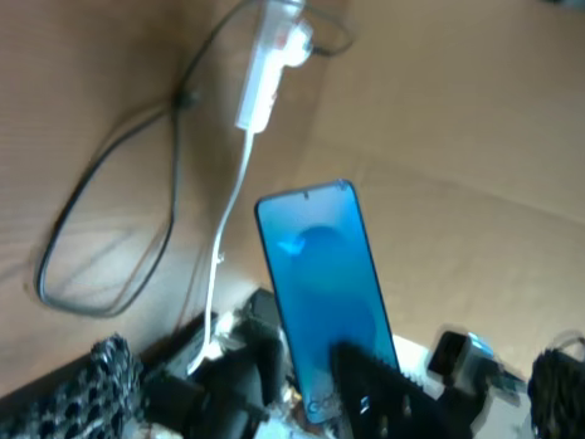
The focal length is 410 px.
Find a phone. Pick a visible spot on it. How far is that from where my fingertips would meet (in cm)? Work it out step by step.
Where the fingertips would meet: at (330, 371), depth ≈ 9.5 cm
Phone: at (313, 238), depth ≈ 28.1 cm
Forward = object depth − fingertip depth = 28.1 − 9.5 = 18.6 cm
Right of the fingertips ≈ -1.3 cm
Down from the fingertips ≈ -2.6 cm
Straight-line distance = √(forward² + right² + down²) = √(18.6² + (-1.3)² + (-2.6)²) = 18.8 cm
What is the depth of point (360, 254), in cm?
29.2
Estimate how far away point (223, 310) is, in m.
0.81
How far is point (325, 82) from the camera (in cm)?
98.4
